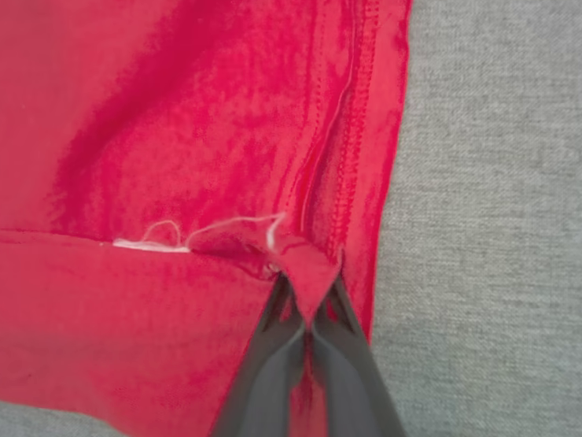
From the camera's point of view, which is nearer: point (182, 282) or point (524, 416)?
Point (524, 416) is closer.
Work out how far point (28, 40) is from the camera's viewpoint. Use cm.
Roughly 16.2 cm.
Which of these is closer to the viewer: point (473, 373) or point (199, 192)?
Point (473, 373) is nearer.
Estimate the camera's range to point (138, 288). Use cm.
Estimated at 13.2 cm.
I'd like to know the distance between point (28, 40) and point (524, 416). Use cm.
My estimate is 22.3 cm.
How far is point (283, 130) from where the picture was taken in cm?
Looks like 12.7 cm.
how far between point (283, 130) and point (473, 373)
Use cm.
Around 9.2 cm.
